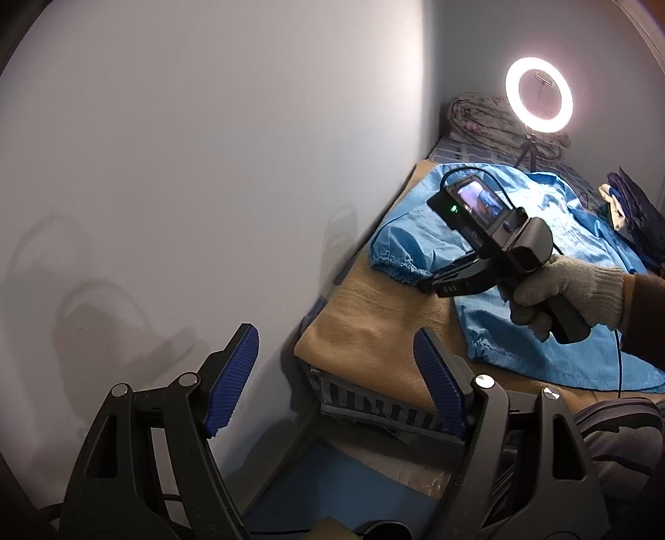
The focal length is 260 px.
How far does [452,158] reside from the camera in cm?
94.8

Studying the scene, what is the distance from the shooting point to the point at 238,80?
0.132 metres

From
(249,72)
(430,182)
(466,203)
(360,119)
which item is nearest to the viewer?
(249,72)

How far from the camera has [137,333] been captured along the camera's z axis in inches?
4.93

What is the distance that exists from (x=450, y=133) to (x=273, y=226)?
142.6 centimetres

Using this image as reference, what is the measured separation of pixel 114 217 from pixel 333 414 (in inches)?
13.60

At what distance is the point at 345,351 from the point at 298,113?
9.90 inches

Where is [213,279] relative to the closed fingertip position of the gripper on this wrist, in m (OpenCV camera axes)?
(-0.090, -0.024, 0.049)

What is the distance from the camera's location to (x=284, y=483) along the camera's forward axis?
1.273ft

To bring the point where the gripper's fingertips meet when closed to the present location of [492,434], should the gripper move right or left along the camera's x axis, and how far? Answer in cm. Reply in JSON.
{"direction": "right", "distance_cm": 4.4}

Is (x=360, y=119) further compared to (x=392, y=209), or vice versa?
(x=392, y=209)

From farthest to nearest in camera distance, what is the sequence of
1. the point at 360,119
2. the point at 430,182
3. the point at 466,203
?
1. the point at 430,182
2. the point at 360,119
3. the point at 466,203

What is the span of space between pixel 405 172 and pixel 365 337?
49.9cm

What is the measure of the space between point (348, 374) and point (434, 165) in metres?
0.734

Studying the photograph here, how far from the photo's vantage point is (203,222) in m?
0.155

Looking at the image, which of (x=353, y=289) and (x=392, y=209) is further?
(x=392, y=209)

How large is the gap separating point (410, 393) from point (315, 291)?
17.7 centimetres

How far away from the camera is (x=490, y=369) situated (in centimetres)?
23.7

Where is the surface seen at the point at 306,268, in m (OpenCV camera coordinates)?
(-0.030, 0.004, 0.305)

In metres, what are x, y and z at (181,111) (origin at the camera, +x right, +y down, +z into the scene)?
(-0.086, -0.088, 0.109)

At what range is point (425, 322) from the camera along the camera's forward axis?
30.6 centimetres

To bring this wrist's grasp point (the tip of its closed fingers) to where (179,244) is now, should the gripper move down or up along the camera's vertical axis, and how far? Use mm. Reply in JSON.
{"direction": "up", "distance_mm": 48}

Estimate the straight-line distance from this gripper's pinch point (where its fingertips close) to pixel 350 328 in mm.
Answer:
179

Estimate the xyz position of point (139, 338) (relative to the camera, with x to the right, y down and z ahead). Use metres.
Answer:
(-0.125, 0.048, 0.127)

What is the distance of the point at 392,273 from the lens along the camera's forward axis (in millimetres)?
367

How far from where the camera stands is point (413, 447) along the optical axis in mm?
437
